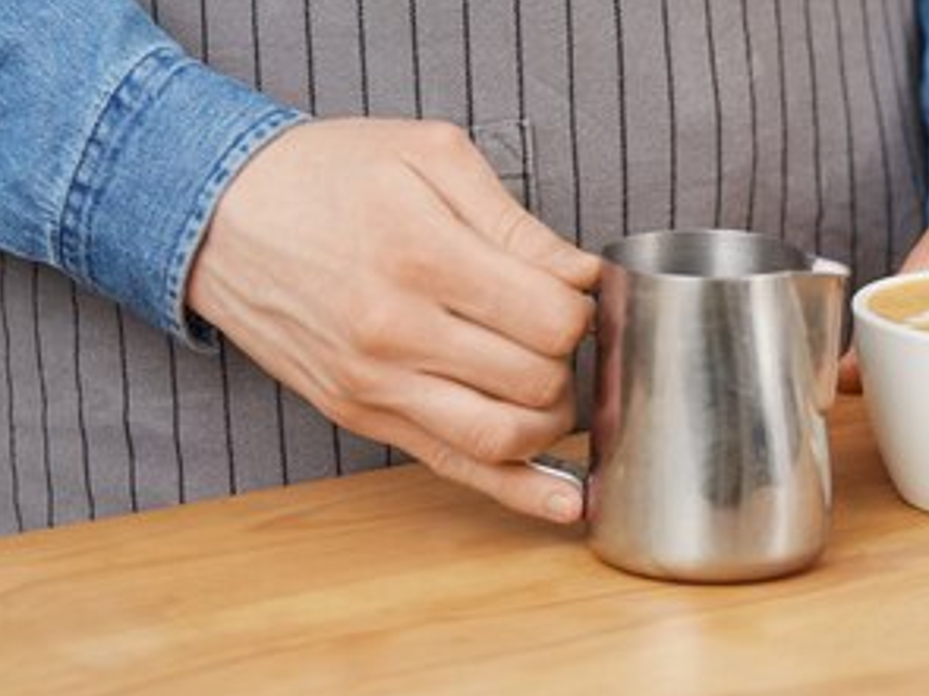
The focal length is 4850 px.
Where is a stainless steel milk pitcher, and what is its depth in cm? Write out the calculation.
Pixel: (713, 404)
Opposite edges: (703, 581), (722, 231)
Span in pixels = √((722 - 703)² + (581 - 231)²) = 351 px
True span ≈ 11.5 cm
Distance = focal length × true span / span in pixels = 4850 × 11.5 / 351 = 158.9 cm
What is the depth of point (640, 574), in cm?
161.7
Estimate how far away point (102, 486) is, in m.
1.796
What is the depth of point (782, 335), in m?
1.591
